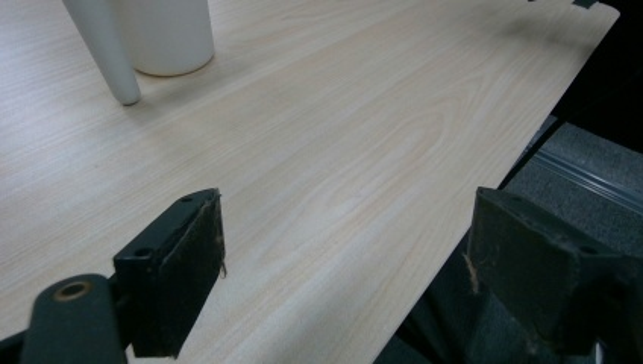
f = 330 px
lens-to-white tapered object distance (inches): 7.2
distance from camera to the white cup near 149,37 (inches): 9.1
